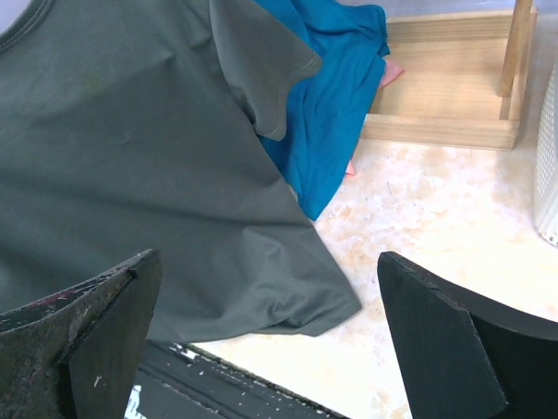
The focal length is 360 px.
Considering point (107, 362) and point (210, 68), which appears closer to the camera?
point (107, 362)

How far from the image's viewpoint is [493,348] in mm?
72

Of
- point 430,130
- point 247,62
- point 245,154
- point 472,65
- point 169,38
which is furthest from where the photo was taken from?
point 472,65

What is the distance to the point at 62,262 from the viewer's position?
0.36 meters

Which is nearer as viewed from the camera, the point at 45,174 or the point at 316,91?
the point at 45,174

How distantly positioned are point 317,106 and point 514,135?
11.65 inches

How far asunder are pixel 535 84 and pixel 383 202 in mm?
300

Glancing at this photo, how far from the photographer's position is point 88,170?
339 mm

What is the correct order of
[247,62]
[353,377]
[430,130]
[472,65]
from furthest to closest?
1. [472,65]
2. [430,130]
3. [353,377]
4. [247,62]

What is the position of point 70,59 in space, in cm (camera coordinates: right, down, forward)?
(-16.7, -12.0, 28.8)

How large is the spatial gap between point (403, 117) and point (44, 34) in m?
0.47

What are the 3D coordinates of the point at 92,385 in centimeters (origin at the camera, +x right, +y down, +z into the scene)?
(-4.8, 4.6, 9.3)

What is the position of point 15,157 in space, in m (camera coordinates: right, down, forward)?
(-0.224, -0.044, 0.304)

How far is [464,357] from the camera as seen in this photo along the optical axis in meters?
0.08

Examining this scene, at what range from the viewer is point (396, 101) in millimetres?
636

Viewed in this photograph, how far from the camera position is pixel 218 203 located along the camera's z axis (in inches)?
17.24

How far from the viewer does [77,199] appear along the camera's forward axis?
35.0 centimetres

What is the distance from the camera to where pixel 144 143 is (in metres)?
0.35

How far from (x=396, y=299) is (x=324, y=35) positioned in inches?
25.60

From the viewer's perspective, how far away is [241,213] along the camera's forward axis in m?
0.47

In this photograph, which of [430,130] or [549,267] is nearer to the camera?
[549,267]

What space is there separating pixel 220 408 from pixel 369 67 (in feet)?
2.03

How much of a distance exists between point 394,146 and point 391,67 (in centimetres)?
17.0
